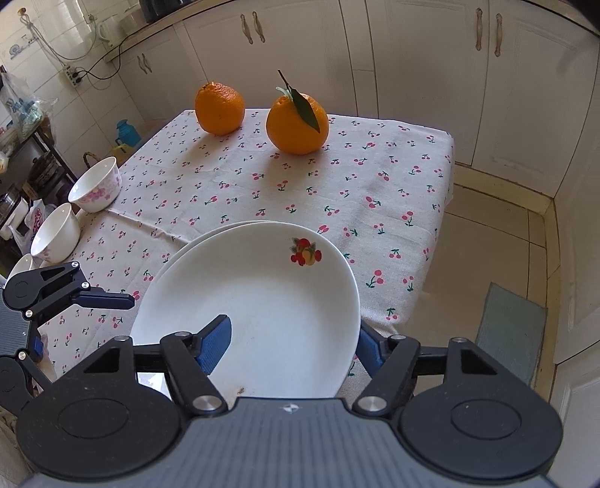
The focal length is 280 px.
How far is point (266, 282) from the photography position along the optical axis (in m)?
0.18

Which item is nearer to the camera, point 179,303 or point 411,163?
point 179,303

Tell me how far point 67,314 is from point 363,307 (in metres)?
0.38

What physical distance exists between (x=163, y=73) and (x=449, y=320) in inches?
70.02

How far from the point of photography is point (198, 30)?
0.89 m

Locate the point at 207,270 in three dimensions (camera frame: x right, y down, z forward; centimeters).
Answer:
(-6.0, 0.9, 19.9)

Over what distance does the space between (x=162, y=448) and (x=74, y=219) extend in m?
0.47

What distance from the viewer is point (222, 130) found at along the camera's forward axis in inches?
16.38

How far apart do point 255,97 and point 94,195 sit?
1.01m

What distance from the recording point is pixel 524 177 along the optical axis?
0.72 meters

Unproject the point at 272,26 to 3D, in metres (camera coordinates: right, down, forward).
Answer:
(-0.067, -0.859, 0.776)

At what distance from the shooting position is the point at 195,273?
0.656ft

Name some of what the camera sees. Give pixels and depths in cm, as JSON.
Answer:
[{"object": "top plate", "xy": [270, 293], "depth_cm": 17.7}, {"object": "floor mat", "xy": [510, 330], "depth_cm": 61.3}]

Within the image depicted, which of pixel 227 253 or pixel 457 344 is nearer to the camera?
pixel 457 344

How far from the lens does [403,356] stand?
79mm

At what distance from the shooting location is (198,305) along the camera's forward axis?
7.69 inches

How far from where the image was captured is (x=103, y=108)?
4.542 feet

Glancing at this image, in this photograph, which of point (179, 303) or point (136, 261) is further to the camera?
point (136, 261)
